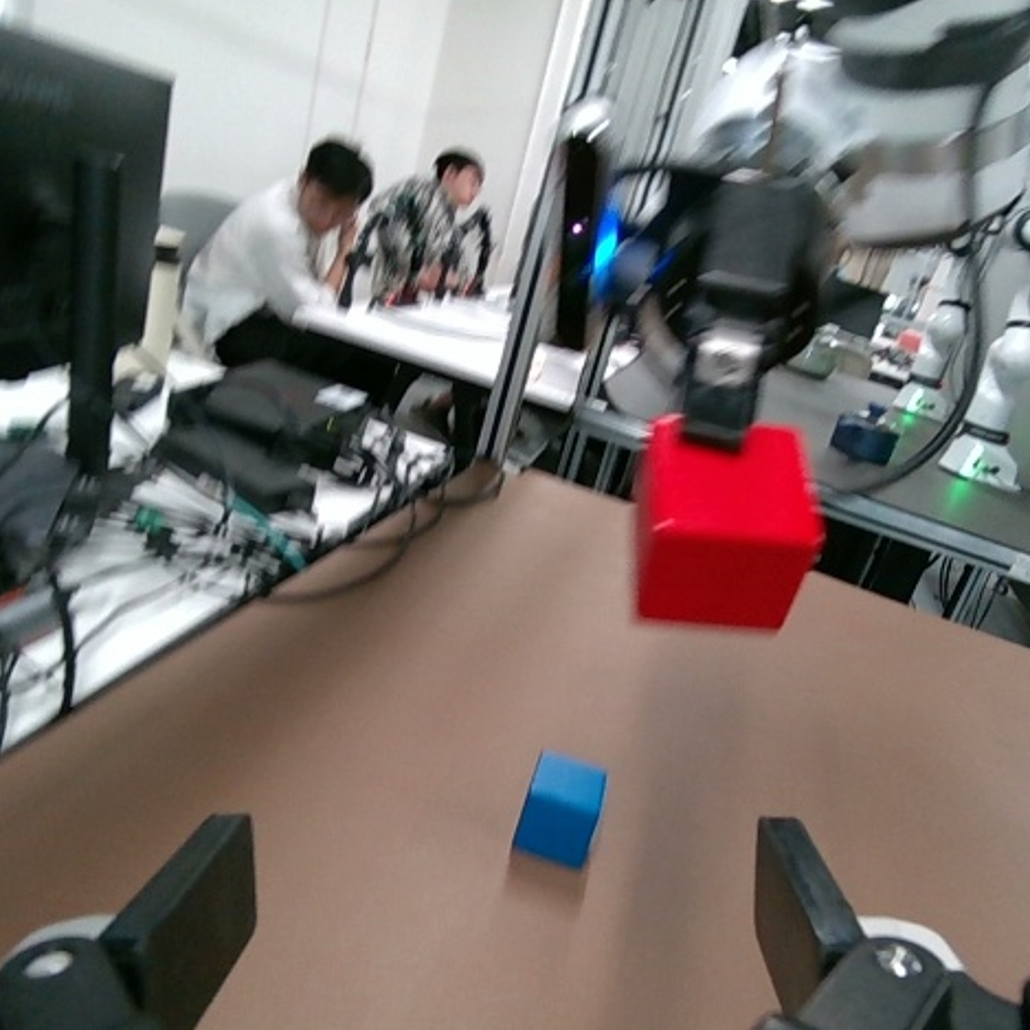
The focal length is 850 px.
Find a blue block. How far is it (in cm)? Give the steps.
Position in the image: (563, 809)
Edge pixels: (546, 859), (577, 761)
Span in the image = √((577 − 546)² + (859 − 761)²) = 103 px
Physical span ≈ 6.8 cm
Distance = focal length × physical span / span in the image = 850 × 6.8 / 103 = 56.1 cm
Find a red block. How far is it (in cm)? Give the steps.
Position in the image: (725, 525)
Edge pixels: (719, 626), (734, 453)
Span in the image = √((734 − 719)² + (626 − 453)²) = 174 px
Physical span ≈ 7.7 cm
Distance = focal length × physical span / span in the image = 850 × 7.7 / 174 = 37.6 cm
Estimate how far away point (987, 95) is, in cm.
40.1
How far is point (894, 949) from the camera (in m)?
0.106
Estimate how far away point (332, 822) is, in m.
0.561
